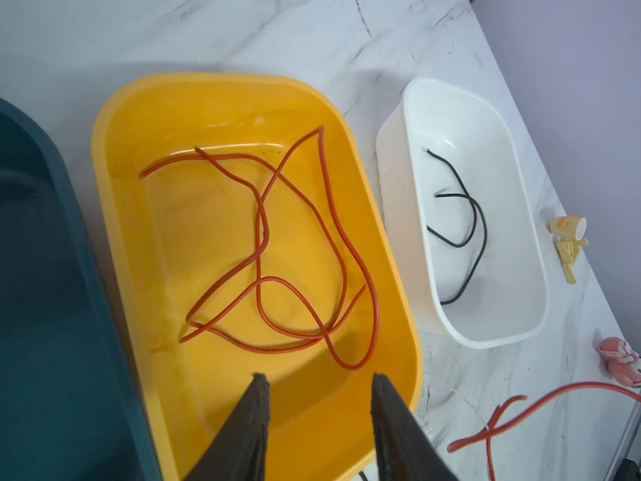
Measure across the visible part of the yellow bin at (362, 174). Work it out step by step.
True size ≈ 16.2 cm
Edge pixels: (125, 305), (390, 247)
Size in the image = sqrt((390 - 125)^2 + (305 - 247)^2) = 271 px
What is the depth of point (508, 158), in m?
0.313
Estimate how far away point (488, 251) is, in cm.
32.9
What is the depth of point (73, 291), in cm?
16.9
